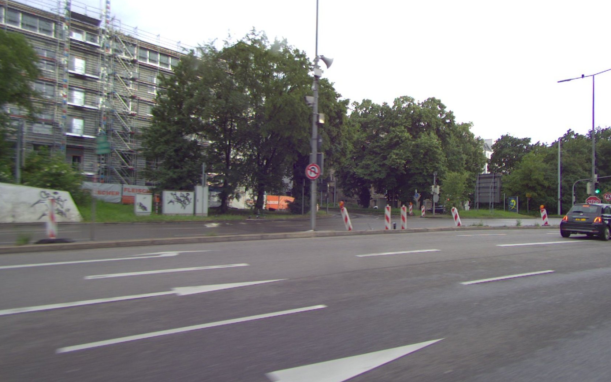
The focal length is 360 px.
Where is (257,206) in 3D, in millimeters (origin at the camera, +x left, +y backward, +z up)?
(4160, -30903, -1302)

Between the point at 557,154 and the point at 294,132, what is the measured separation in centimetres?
6133

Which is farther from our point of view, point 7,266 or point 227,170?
point 227,170

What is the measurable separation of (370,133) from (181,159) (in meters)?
34.5

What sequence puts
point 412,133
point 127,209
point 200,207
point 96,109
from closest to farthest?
point 127,209, point 200,207, point 96,109, point 412,133

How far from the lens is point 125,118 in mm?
42139

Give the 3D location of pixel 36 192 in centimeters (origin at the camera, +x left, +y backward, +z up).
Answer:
(1479, -1973, -10)

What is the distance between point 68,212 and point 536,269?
22.5 meters

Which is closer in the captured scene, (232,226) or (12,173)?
(232,226)

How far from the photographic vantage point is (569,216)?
1431cm

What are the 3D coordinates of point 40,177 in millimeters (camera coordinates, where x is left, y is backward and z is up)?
(15431, -20906, 755)

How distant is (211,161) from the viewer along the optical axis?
28.6 metres

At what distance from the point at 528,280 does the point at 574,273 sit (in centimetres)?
153

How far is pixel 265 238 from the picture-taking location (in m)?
11.5

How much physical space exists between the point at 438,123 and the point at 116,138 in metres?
43.7

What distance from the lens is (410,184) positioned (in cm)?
4950

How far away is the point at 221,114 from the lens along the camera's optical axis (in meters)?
28.4

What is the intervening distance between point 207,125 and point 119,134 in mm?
16605

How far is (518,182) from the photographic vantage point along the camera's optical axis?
6109cm

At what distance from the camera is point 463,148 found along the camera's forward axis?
65.9m

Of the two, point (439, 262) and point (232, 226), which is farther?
point (232, 226)

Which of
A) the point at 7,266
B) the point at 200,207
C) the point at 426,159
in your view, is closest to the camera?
the point at 7,266

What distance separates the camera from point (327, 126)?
103 feet
